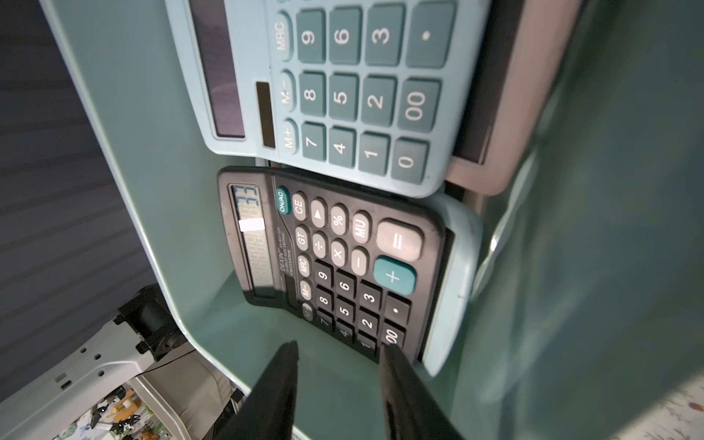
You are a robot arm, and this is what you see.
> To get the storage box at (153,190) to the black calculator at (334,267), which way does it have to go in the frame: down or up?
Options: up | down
down
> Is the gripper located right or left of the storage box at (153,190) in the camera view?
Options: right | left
right
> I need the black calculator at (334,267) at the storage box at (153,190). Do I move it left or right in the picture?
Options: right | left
left
